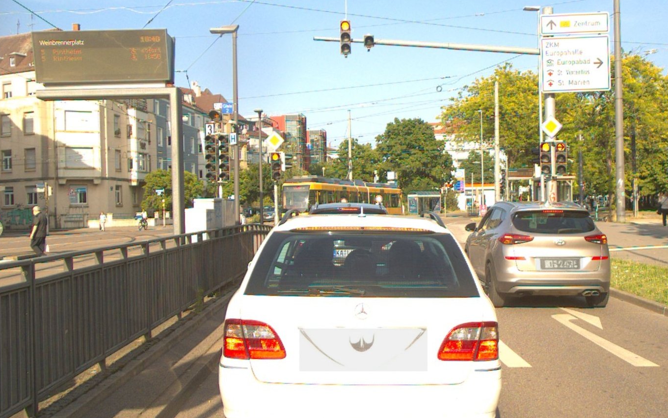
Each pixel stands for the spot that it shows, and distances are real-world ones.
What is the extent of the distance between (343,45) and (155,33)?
430 inches

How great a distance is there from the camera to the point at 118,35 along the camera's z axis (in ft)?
32.4

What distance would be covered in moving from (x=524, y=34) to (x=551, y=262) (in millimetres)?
9832

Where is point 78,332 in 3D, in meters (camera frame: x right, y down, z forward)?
(-1.85, 0.85, 5.85)

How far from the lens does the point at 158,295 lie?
825 cm

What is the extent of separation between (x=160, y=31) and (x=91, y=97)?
1.17 meters

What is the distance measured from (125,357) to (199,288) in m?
3.33

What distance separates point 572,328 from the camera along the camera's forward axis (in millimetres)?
10196

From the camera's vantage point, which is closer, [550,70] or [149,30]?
[149,30]

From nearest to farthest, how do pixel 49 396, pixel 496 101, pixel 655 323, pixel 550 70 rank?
1. pixel 49 396
2. pixel 655 323
3. pixel 550 70
4. pixel 496 101

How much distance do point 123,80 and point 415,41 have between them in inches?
463

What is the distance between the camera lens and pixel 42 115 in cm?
7603

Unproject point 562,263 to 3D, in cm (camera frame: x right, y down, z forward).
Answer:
(346, 78, 1184)

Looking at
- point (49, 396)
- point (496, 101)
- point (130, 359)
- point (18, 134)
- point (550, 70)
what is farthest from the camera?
point (18, 134)

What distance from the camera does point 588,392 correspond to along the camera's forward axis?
263 inches

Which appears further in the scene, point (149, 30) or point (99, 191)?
point (99, 191)

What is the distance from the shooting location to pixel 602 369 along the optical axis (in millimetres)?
7658

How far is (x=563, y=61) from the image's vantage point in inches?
796

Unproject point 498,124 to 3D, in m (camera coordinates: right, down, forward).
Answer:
(14.77, -7.22, 70.63)

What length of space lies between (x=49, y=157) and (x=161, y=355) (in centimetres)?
7301

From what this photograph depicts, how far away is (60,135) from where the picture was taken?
7549 cm

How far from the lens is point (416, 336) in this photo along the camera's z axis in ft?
14.6

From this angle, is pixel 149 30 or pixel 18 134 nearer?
pixel 149 30
